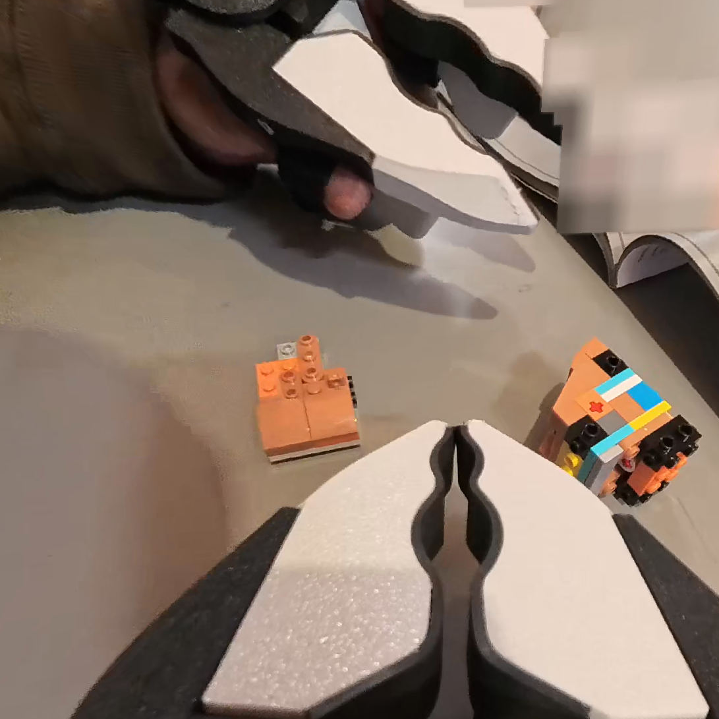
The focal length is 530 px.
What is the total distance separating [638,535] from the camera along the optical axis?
0.080m

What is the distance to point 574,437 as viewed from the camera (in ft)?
0.499

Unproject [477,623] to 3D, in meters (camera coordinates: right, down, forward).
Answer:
(0.017, 0.038, 0.068)

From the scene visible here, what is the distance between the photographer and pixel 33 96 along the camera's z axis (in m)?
0.265

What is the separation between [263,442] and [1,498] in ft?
0.295

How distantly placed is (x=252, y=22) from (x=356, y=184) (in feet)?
0.171

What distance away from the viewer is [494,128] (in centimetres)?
23.4

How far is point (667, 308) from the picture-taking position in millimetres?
223

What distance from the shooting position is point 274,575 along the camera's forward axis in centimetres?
8.1

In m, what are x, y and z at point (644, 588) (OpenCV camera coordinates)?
(0.043, 0.035, 0.069)

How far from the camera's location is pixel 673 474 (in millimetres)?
155

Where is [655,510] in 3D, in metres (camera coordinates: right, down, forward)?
(0.103, 0.053, 0.163)

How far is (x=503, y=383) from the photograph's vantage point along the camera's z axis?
20.7 cm

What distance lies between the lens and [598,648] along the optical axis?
0.061 metres
